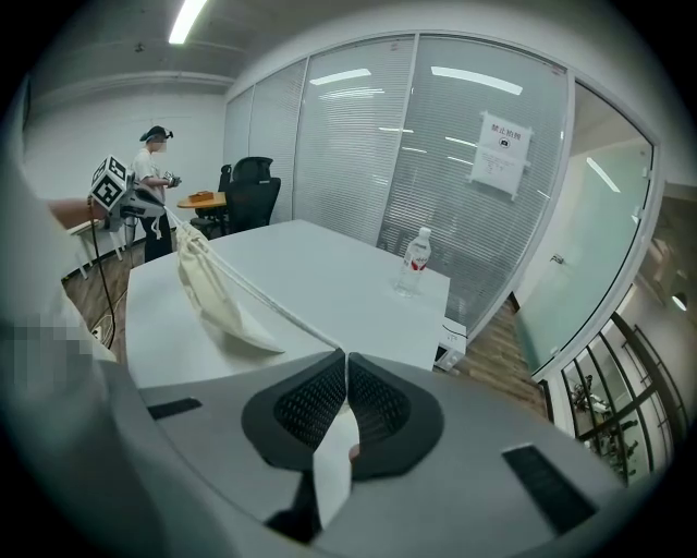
Checking pixel x=239, y=294 against pixel x=286, y=165, the farther from the camera turns out to be pixel x=286, y=165.
Looking through the camera, pixel x=366, y=120 is about 100 centimeters away.
As far as I can tell, pixel x=375, y=325 is 40 centimeters from the camera.
The depth of pixel x=498, y=324 is 152 centimeters.
